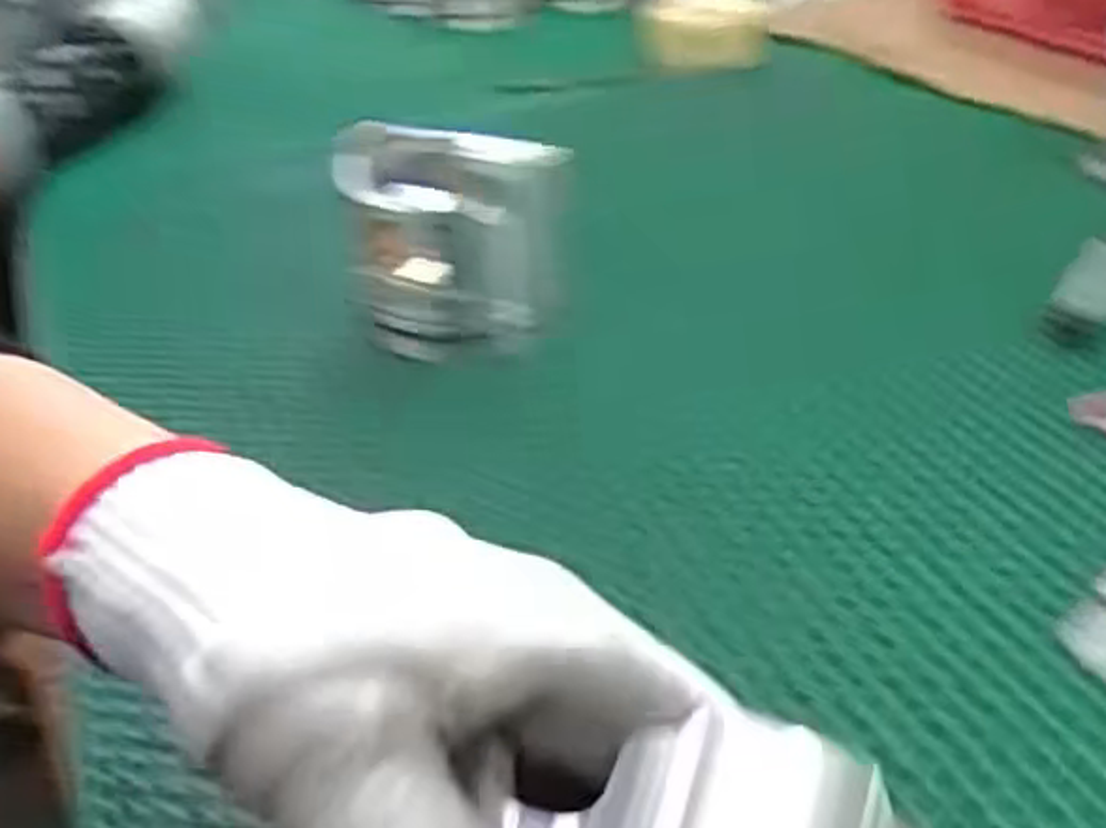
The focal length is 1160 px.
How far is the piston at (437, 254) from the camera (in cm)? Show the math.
Edge pixels: (330, 173), (570, 173)
Physical size ≈ 13.2 cm
Size in the image = 570 - 330 = 240 px
Depth = focal length * physical size / size in the image = 1160 * 13.2 / 240 = 63.8 cm
